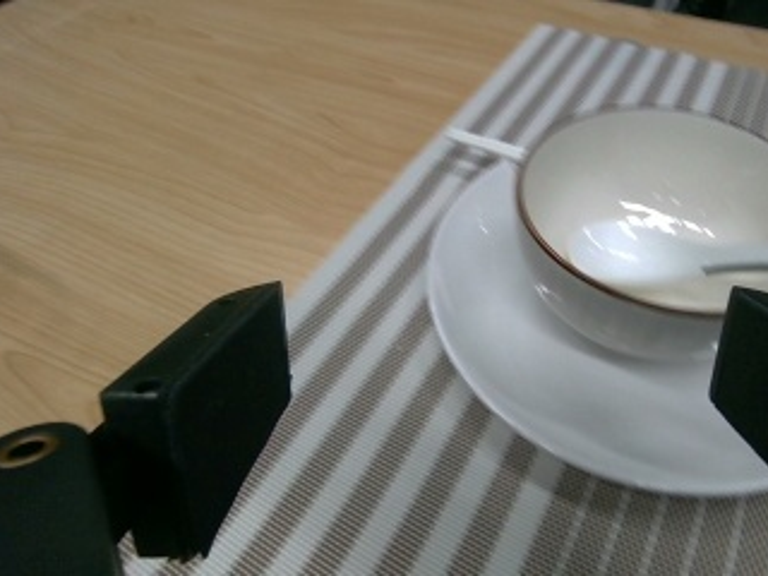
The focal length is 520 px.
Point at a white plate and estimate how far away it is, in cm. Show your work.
Location: (613, 411)
Edges: (439, 226), (712, 496)
Size in pixels = √((712 − 439)² + (496 − 226)²) = 384 px
Actual size ≈ 16.5 cm
Distance = focal length × actual size / size in pixels = 520 × 16.5 / 384 = 22.3 cm
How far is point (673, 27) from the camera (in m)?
0.423
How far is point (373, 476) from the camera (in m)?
0.205
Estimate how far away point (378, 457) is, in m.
0.210
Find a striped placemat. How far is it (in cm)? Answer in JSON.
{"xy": [402, 486], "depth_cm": 20.3}
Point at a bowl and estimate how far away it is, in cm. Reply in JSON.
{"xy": [670, 171], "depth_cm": 24.3}
